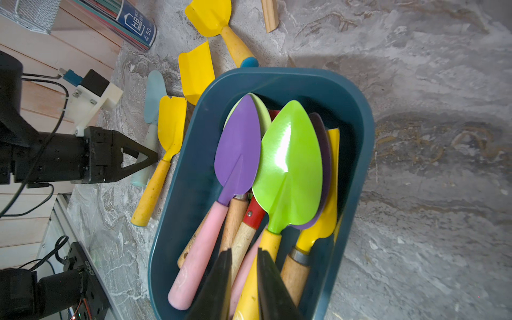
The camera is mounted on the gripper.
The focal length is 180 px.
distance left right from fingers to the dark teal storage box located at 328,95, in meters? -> Right by 0.066 m.
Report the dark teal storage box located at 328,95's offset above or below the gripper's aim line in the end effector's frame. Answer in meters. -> Up by 0.065 m.
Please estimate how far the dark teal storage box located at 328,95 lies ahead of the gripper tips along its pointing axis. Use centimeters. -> ~9.1 cm.
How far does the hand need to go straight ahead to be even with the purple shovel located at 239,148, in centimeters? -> ~12.1 cm.
